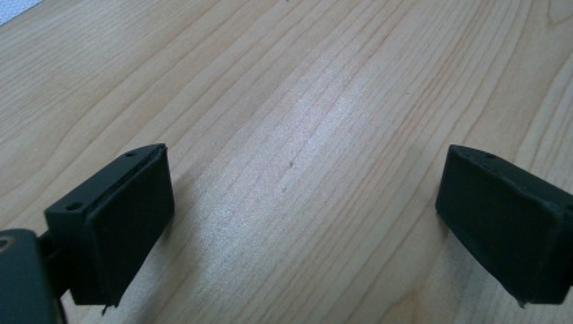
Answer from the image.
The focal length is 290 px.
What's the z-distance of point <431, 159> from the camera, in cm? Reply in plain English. The z-distance from the camera to point <431, 159> is 10.9cm.
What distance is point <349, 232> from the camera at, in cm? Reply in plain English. From the lens, point <349, 232> is about 9.7cm away.
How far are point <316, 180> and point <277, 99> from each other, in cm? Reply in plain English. Point <316, 180> and point <277, 99> are 3.7cm apart.
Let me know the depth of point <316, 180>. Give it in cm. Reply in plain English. The range from the camera to point <316, 180> is 10.4cm.
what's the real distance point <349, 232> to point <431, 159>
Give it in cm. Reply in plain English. Taking depth into account, point <349, 232> and point <431, 159> are 4.3cm apart.
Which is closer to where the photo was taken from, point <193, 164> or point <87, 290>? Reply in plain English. Looking at point <193, 164> and point <87, 290>, the camera sits closer to point <87, 290>.
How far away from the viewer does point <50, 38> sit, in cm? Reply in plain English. Measured from the camera, point <50, 38> is 12.7cm away.
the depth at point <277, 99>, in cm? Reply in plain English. By my estimate, point <277, 99> is 11.7cm from the camera.
